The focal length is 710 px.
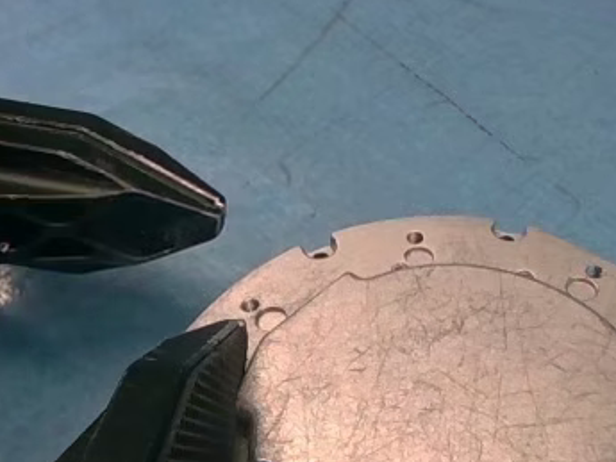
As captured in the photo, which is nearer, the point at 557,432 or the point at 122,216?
the point at 557,432

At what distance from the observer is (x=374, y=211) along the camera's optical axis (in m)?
0.179

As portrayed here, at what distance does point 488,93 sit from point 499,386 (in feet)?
0.434

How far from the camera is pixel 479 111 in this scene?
203 mm

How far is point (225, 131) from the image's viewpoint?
8.06 inches

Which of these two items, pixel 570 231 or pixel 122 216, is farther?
pixel 570 231

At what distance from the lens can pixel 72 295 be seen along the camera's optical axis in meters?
0.166

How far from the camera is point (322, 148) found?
0.196 meters

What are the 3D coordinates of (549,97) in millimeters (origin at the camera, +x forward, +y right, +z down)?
(206, 72, -40)

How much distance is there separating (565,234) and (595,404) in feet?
0.275

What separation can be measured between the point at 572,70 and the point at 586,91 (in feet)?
0.036

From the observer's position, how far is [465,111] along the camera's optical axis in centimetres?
20.4

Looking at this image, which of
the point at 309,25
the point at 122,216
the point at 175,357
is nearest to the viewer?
the point at 175,357

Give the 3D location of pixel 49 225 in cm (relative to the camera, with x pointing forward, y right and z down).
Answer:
(13.4, -4.8, -0.1)

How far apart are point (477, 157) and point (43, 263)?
0.113 m

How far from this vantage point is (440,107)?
8.09 inches

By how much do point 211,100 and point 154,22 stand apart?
52 millimetres

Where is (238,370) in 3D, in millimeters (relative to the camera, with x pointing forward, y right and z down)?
(101, -10, 20)

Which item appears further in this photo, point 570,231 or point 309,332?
point 570,231

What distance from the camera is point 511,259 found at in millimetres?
115

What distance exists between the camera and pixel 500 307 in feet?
0.349

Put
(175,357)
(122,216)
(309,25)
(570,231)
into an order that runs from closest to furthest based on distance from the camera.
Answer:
(175,357) → (122,216) → (570,231) → (309,25)

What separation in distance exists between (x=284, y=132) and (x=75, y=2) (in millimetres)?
110
